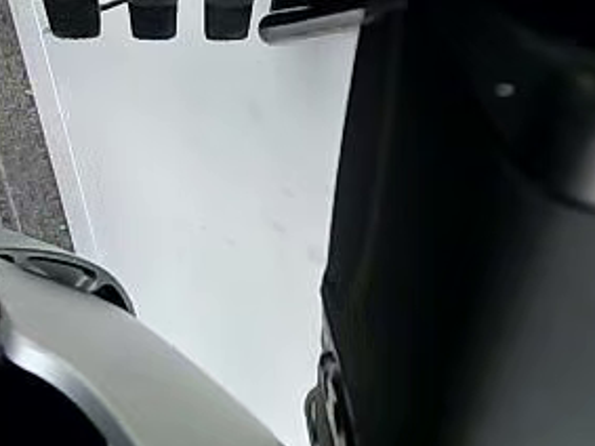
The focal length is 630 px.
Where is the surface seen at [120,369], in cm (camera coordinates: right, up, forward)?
(-2.2, -1.8, 7.9)

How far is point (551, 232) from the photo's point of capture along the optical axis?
0.05m

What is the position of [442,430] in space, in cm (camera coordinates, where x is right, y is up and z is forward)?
(1.2, -1.8, 5.9)

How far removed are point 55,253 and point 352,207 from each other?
0.08 metres

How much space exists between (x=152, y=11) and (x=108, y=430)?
88 millimetres

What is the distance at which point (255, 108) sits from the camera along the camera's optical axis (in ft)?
0.82

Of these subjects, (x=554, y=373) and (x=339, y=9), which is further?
(x=339, y=9)

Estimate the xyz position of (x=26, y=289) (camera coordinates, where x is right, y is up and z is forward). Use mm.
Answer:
(-41, -10, 94)

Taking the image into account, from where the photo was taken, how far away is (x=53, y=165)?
1.957 feet

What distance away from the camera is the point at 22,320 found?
84mm

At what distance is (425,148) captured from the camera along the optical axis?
5.3cm

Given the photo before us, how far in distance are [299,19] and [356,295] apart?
14.0 centimetres

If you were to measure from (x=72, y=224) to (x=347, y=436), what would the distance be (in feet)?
1.94

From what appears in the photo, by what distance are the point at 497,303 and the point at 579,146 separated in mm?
14

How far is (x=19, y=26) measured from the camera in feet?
1.75

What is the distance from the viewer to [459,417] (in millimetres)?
58

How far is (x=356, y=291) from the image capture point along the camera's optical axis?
67 mm

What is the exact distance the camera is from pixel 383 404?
2.56 inches

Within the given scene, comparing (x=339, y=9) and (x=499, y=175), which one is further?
(x=339, y=9)

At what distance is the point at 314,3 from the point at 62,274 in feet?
0.27

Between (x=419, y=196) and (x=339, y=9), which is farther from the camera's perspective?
(x=339, y=9)
